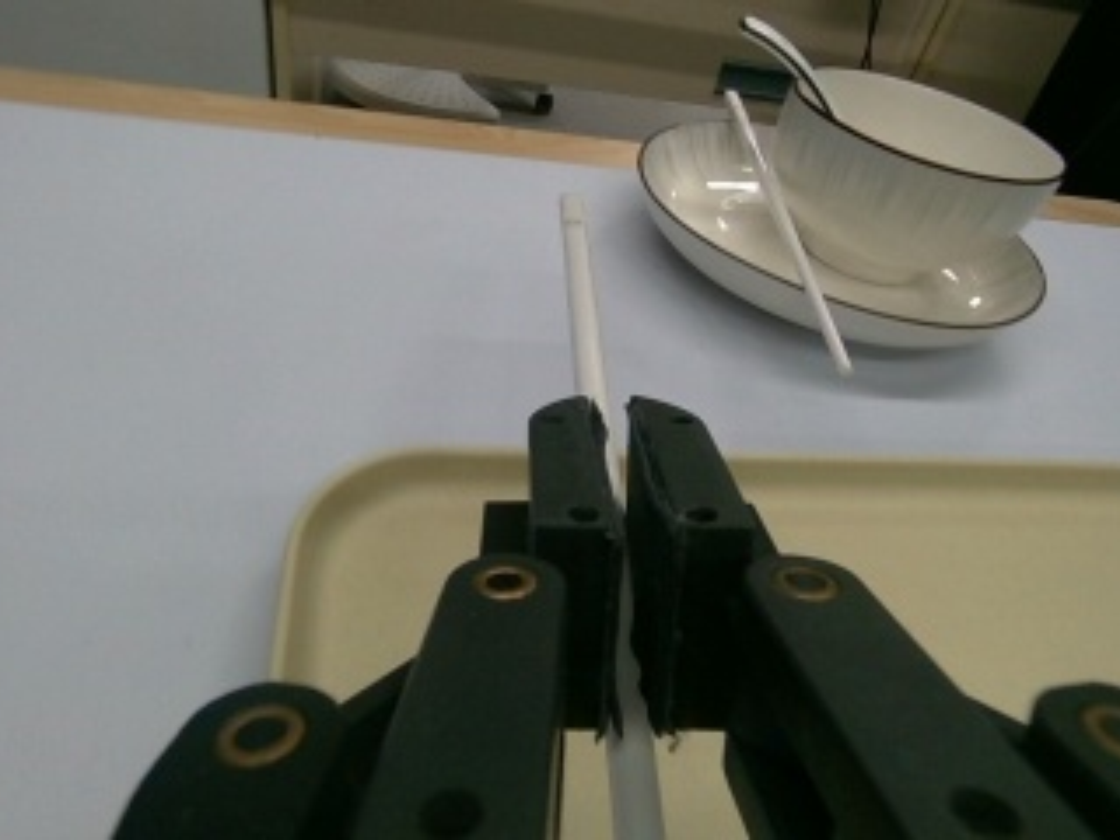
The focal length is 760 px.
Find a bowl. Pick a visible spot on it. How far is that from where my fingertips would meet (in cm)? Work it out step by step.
Where the fingertips would meet: pixel (601, 463), depth ~ 11.2 cm
Bowl: pixel (922, 180), depth ~ 27.2 cm
Forward = object depth - fingertip depth = 27.2 - 11.2 = 16.0 cm
Right of the fingertips ~ 13.1 cm
Down from the fingertips ~ -9.3 cm
Total distance = sqrt(forward**2 + right**2 + down**2) = sqrt(16.0**2 + 13.1**2 + (-9.3)**2) = 22.7 cm
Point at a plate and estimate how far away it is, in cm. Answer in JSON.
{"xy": [971, 299], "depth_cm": 31.8}
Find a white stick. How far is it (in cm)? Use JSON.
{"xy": [824, 320], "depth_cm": 24.3}
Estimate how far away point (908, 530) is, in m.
0.224
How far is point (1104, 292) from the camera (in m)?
0.386
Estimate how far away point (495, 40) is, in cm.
129.2
